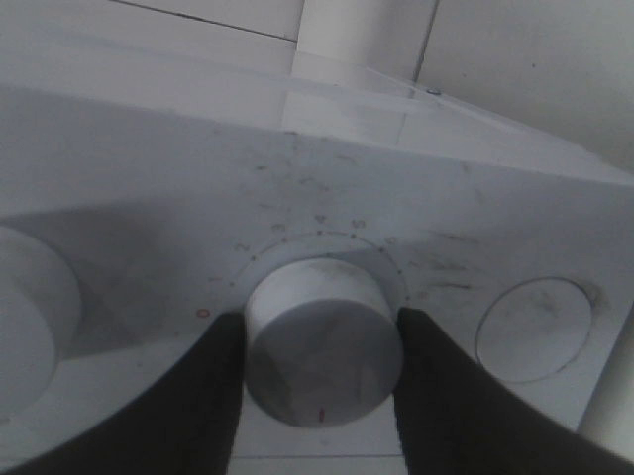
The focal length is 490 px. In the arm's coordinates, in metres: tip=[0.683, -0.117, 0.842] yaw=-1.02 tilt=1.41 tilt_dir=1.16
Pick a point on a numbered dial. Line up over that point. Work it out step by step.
Numbered dial: at (322, 298)
Where the gripper would land: (317, 346)
Offset right in the picture ≈ 0.021 m
Offset up in the picture ≈ 0.002 m
Picture right, in the arm's axes = (cos(yaw), sin(yaw)) = (cos(-1.02), sin(-1.02)) = (0.523, -0.852)
Picture up, in the arm's axes = (-sin(yaw), cos(yaw)) = (0.852, 0.523)
Move = offset right × picture right + offset up × picture up = 0.021 × (0.523, -0.852) + 0.002 × (0.852, 0.523) = (0.013, -0.017) m
Goal = tip + move = (0.683, -0.117) + (0.013, -0.017) = (0.696, -0.134) m
Length of the move = √(0.013² + (-0.017)²) = 0.021 m
Already lined up (within 0.02 m)? 0.021 ≥ 0.02, so no
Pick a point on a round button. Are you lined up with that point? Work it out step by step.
Round button: at (541, 332)
Where the gripper would land: (317, 346)
Offset right in the picture ≈ 0.003 m
Offset up in the picture ≈ 0.009 m
Picture right, in the arm's axes = (cos(yaw), sin(yaw)) = (cos(-1.02), sin(-1.02)) = (0.523, -0.852)
Picture up, in the arm's axes = (-sin(yaw), cos(yaw)) = (0.852, 0.523)
Move = offset right × picture right + offset up × picture up = 0.003 × (0.523, -0.852) + 0.009 × (0.852, 0.523) = (0.009, 0.002) m
Goal = tip + move = (0.683, -0.117) + (0.009, 0.002) = (0.692, -0.115) m
Length of the move = √(0.009² + 0.002²) = 0.009 m
Lined up (within 0.02 m)? 0.009 < 0.02, so yes
